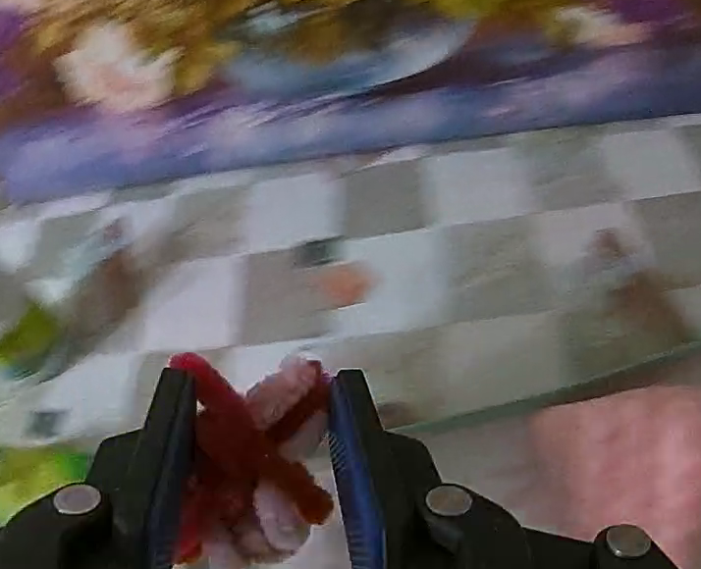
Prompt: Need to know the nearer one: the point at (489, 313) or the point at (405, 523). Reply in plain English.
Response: Should be the point at (405, 523).

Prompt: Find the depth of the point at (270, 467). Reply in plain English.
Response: Depth: 12.3 cm.

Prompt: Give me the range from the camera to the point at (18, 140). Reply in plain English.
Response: It's 43.0 cm away.

